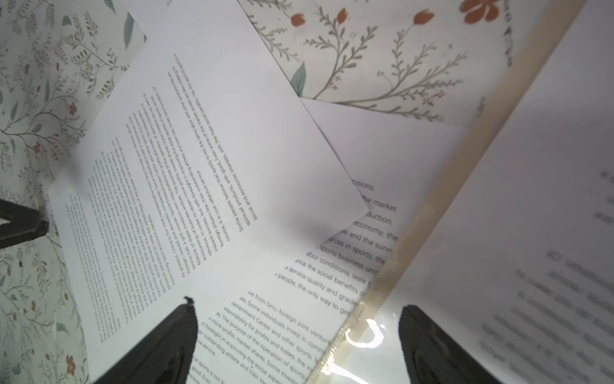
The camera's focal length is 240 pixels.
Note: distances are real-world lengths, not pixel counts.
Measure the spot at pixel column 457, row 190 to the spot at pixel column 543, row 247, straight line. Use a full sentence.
The spot at pixel column 457, row 190 and the spot at pixel column 543, row 247 are 3.5cm apart.
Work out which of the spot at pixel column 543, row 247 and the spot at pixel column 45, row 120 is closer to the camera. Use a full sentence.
Measured from the camera, the closer of the spot at pixel column 543, row 247 and the spot at pixel column 45, row 120 is the spot at pixel column 543, row 247.
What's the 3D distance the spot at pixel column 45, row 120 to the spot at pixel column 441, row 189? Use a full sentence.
Measured point to point, the spot at pixel column 45, row 120 and the spot at pixel column 441, row 189 are 41.3cm apart.
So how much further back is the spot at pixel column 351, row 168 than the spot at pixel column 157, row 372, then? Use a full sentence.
Seen from the camera, the spot at pixel column 351, row 168 lies further off than the spot at pixel column 157, row 372 by about 5.5cm.
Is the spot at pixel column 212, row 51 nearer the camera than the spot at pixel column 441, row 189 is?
no
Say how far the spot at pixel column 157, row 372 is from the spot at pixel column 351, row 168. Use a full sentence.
The spot at pixel column 157, row 372 and the spot at pixel column 351, row 168 sit about 10.8cm from each other.
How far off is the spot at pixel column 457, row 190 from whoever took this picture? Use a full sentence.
The camera is separated from the spot at pixel column 457, row 190 by 10.7cm.
